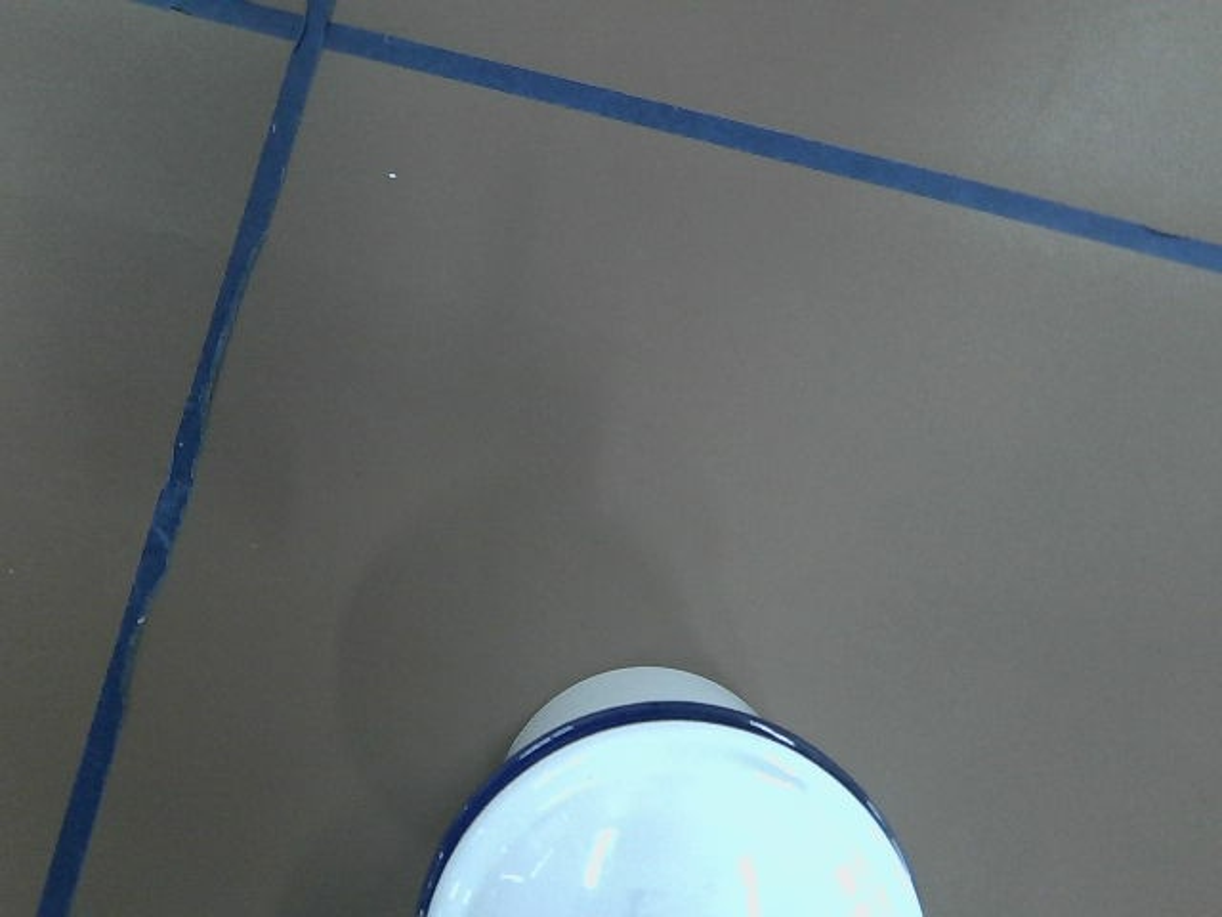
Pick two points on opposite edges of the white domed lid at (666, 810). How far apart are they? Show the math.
Physical size ≈ 8.6 cm
Edges: (464, 810), (875, 810)
Apparent size = 875 − 464 = 411 px
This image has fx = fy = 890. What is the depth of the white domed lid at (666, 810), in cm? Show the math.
Distance = focal length × physical size / apparent size = 890 × 8.6 / 411 = 18.6 cm
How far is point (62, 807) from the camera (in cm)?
28.3
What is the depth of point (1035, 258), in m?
0.302
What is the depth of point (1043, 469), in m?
0.297
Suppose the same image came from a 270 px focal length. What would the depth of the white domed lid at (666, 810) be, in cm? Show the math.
Distance = focal length × physical size / apparent size = 270 × 8.6 / 411 = 5.6 cm
